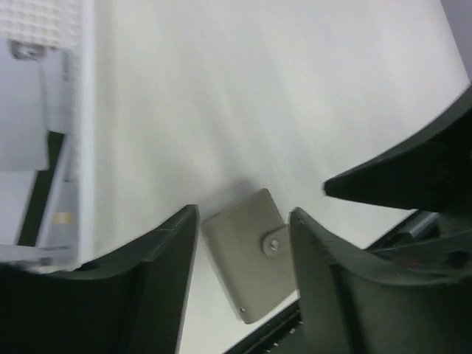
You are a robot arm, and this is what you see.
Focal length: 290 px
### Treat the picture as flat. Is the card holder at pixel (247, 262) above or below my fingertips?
In the picture, the card holder at pixel (247, 262) is below the fingertips.

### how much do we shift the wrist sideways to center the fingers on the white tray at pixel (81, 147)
13.0 centimeters to the left, more or less.

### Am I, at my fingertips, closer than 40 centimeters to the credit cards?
yes

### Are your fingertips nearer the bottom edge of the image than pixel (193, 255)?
No.

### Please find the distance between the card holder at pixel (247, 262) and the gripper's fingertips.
I'd put it at 13.1 centimeters.

